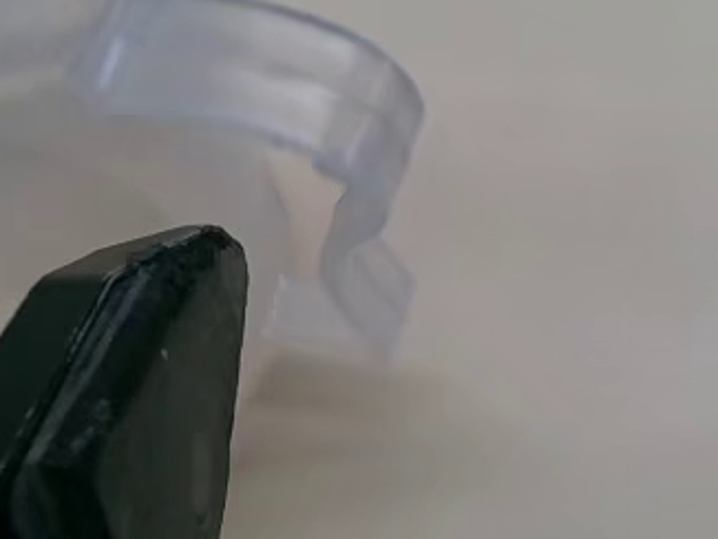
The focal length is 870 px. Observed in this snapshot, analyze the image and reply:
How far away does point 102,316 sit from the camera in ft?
0.226

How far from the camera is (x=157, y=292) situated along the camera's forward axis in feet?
0.242

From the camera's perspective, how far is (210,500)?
82 millimetres

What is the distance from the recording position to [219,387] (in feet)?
0.286

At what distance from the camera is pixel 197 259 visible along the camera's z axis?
0.083 metres

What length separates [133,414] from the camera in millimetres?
64
